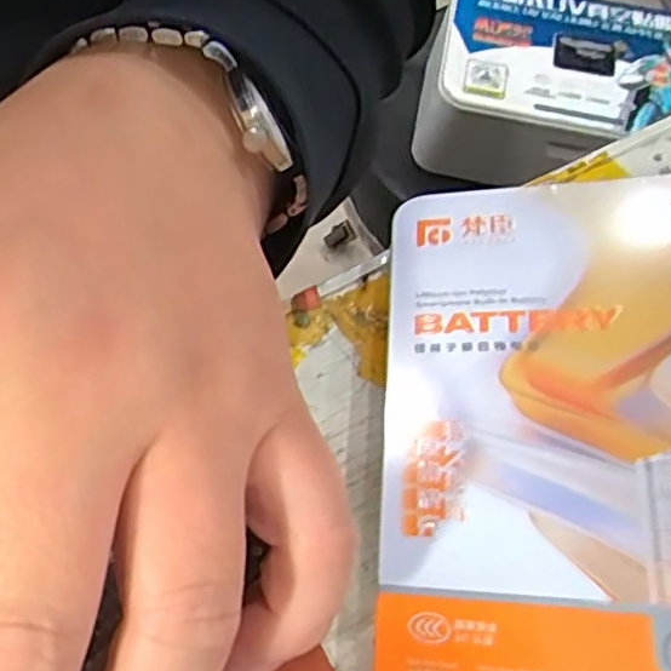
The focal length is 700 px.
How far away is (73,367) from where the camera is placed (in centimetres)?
11.6

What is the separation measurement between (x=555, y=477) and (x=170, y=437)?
10.8 cm

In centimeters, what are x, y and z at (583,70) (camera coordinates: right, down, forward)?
(18.9, -20.5, 65.4)

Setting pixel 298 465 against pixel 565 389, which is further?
pixel 565 389

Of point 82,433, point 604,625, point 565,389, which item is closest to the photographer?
point 82,433

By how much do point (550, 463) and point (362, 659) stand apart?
71mm

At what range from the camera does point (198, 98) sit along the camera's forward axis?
0.174m

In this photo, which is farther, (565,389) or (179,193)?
(565,389)

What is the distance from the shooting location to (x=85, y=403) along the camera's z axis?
0.378 feet

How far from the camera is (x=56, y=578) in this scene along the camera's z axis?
0.101 m

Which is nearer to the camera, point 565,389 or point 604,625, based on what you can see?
point 604,625

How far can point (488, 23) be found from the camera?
67.2 cm

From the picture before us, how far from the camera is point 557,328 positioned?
211 millimetres

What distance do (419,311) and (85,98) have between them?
11.2cm

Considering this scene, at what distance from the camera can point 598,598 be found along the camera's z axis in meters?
0.171

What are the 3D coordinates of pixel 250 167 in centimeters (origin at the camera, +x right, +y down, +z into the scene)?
(-2.2, -4.0, 18.1)

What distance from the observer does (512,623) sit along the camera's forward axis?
0.170m

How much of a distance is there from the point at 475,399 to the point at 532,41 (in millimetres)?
550

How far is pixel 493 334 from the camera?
213 millimetres

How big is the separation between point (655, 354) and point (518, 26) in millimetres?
543

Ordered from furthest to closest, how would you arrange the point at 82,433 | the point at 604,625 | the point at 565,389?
the point at 565,389
the point at 604,625
the point at 82,433

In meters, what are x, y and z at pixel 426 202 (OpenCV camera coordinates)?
(0.027, -0.040, 0.240)

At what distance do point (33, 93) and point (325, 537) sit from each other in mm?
115
